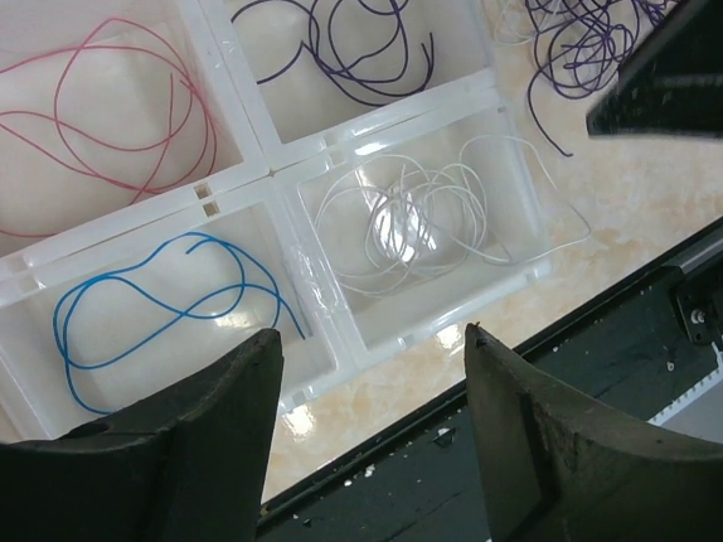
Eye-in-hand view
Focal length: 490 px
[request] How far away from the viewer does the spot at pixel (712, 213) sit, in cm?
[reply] Approximately 45.4 centimetres.
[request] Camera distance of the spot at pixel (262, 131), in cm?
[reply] 24.9 centimetres from the camera.
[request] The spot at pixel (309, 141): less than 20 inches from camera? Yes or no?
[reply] Yes
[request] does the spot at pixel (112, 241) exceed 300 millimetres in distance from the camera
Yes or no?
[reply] No
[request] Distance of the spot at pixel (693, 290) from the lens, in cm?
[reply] About 44.1 centimetres.
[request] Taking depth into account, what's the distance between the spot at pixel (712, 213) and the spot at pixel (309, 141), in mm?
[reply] Close to 408 millimetres.
